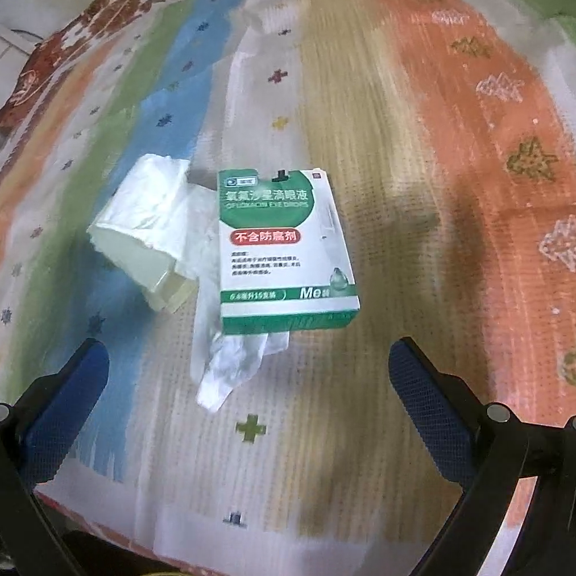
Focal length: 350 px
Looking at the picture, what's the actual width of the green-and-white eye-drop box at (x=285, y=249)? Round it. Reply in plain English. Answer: The real-world width of the green-and-white eye-drop box at (x=285, y=249) is close to 7 cm.
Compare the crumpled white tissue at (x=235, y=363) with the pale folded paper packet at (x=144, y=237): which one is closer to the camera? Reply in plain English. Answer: Between the crumpled white tissue at (x=235, y=363) and the pale folded paper packet at (x=144, y=237), the lens is nearest to the crumpled white tissue.
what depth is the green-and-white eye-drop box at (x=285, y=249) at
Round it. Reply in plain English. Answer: The range from the camera to the green-and-white eye-drop box at (x=285, y=249) is 18 cm.
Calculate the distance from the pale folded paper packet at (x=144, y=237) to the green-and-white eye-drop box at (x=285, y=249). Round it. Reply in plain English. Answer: Taking depth into account, the pale folded paper packet at (x=144, y=237) and the green-and-white eye-drop box at (x=285, y=249) are 9 cm apart.
